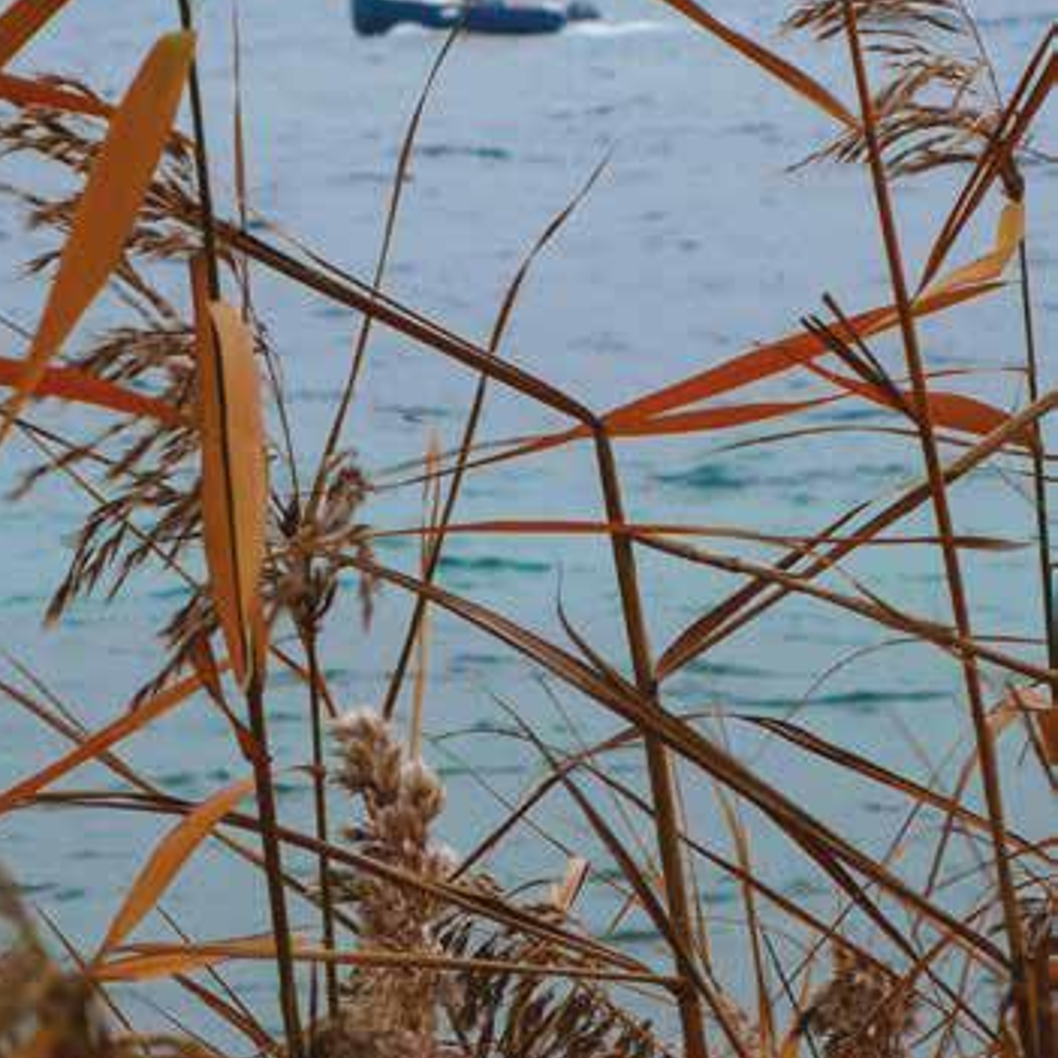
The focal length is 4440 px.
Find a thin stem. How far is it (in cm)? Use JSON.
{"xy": [227, 459], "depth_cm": 165.5}
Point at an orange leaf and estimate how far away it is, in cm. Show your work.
Position in the image: (779, 360)
Endpoints: (495, 456), (1020, 239)
Apparent size = √((1020 - 495)² + (456 - 239)²) = 568 px
True size ≈ 24.1 cm
Depth = focal length · true size / apparent size = 4440 · 24.1 / 568 = 188.4 cm
